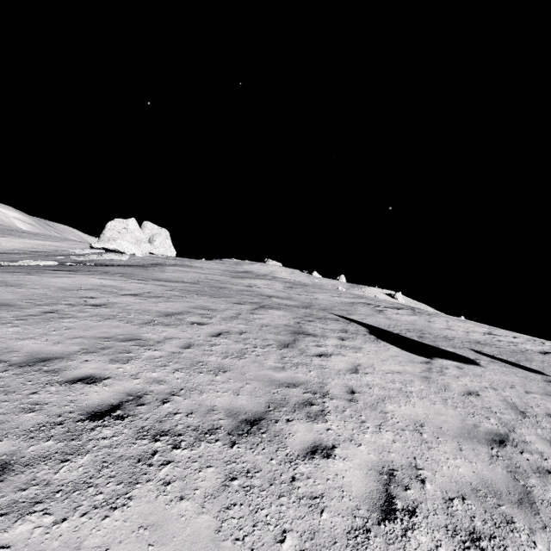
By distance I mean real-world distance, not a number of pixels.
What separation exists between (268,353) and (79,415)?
4.48 meters

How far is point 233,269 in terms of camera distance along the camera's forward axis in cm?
4125

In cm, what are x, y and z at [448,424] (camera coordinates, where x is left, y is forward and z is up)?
(-356, 568, -306)

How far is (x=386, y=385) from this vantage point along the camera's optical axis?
277 inches

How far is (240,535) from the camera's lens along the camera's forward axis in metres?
2.79

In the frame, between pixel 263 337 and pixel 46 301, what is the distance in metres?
6.78

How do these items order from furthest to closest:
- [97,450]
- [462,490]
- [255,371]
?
[255,371] > [462,490] > [97,450]

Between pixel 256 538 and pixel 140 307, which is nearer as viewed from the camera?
pixel 256 538

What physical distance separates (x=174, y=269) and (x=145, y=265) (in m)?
3.80

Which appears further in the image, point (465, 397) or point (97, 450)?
point (465, 397)

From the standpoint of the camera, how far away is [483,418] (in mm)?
6211

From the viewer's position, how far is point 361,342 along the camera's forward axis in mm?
10547

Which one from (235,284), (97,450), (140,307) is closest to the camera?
(97,450)

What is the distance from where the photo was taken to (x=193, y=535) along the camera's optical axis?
8.89ft

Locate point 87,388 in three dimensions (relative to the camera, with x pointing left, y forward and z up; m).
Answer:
(3.16, 4.62, -1.90)

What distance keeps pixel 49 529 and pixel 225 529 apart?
161cm

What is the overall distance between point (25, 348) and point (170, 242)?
171 ft

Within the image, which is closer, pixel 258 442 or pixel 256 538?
pixel 256 538

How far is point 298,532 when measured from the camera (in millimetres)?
2926

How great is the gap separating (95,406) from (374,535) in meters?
4.13

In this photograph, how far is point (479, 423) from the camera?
597cm

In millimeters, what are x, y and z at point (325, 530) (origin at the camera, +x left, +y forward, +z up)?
(-548, 3000, -2780)

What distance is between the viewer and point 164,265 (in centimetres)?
2820
